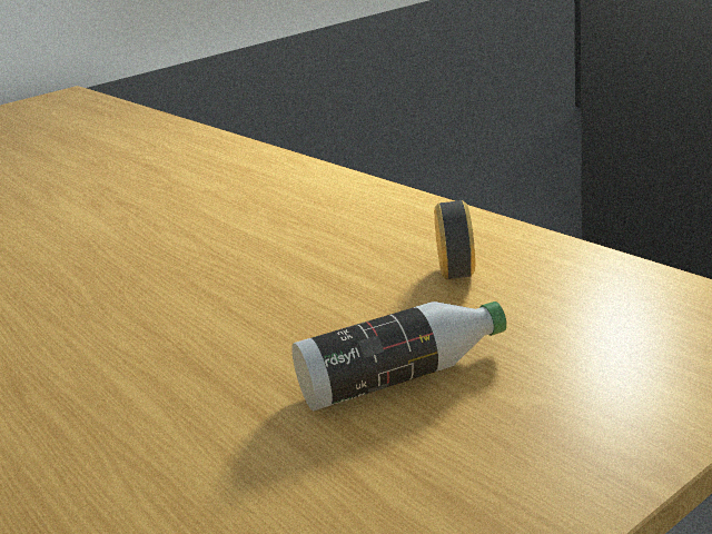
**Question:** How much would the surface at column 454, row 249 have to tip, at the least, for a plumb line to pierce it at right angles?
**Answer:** 80°.

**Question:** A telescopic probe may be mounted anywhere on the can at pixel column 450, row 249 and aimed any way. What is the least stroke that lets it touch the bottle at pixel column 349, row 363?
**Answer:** 10.5 cm.

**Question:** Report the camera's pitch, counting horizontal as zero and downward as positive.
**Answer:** 25°.

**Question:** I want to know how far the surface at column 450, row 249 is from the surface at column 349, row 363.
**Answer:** 22.7 cm.

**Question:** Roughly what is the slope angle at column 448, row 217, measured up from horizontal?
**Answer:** 30°.

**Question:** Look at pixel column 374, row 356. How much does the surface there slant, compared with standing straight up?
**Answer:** 30°.

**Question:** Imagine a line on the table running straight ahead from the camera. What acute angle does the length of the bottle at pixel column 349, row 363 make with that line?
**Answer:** 72°.

